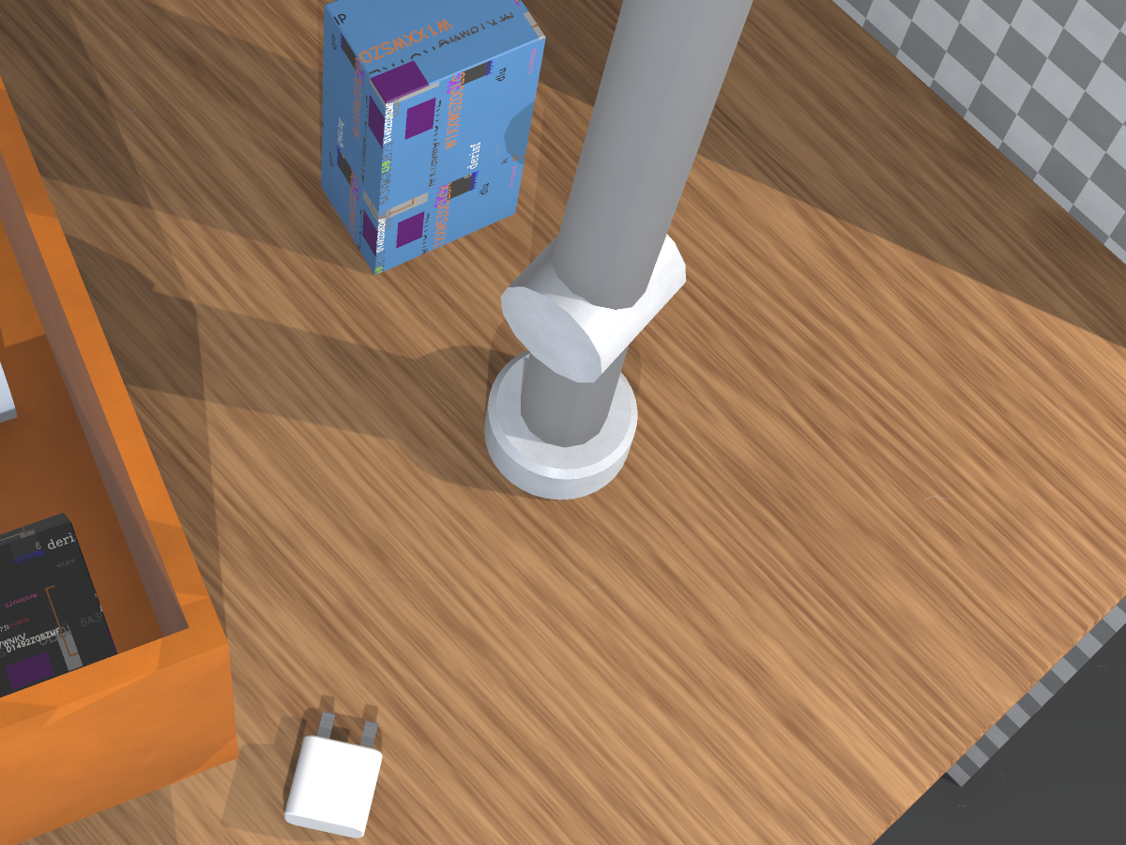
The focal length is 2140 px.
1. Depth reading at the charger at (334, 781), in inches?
41.4
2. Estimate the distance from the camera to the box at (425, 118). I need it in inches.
42.4
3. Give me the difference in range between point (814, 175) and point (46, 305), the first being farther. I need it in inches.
7.3
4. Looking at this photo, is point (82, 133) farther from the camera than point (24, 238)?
Yep.
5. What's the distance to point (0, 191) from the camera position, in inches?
43.6
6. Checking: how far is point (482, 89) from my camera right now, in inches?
42.6
